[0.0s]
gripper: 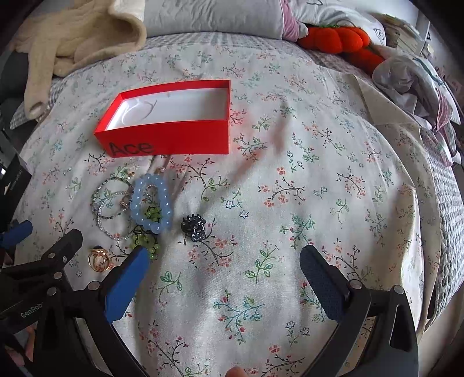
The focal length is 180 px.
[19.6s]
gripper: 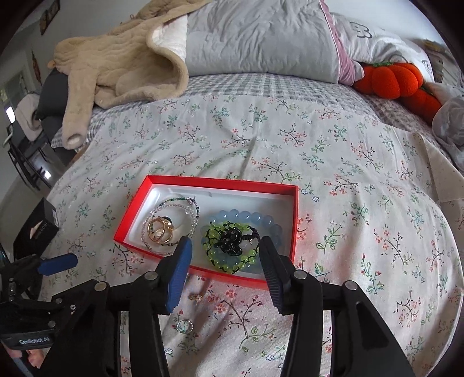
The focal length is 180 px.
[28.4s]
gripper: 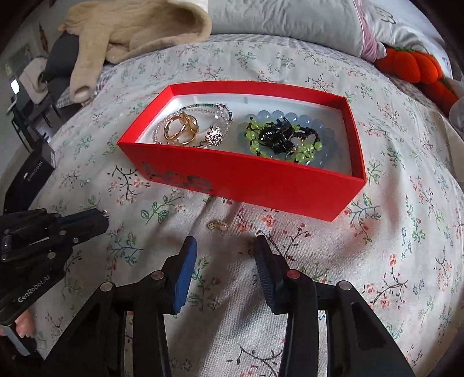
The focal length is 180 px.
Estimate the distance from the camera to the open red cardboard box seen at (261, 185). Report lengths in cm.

About 11 cm.

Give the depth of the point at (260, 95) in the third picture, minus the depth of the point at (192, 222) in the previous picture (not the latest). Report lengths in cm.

-3 cm.

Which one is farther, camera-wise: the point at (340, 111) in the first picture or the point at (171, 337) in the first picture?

The point at (340, 111) in the first picture.

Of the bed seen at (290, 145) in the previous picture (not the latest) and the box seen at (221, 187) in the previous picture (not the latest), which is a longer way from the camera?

The bed.

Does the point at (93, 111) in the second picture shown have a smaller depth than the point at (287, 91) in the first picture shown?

No.

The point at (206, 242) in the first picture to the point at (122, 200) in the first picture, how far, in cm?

About 12 cm.

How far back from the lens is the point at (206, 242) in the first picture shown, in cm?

About 17 cm.

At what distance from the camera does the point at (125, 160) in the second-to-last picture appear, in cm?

About 34 cm.

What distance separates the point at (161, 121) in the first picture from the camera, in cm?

About 21 cm.

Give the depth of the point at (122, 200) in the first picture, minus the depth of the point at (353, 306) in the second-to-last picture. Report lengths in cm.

15 cm.

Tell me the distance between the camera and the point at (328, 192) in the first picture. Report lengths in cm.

About 20 cm.

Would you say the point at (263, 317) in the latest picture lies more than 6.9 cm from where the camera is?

Yes.

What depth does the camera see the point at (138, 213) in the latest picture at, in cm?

About 15 cm.

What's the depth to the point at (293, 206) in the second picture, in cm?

About 16 cm.

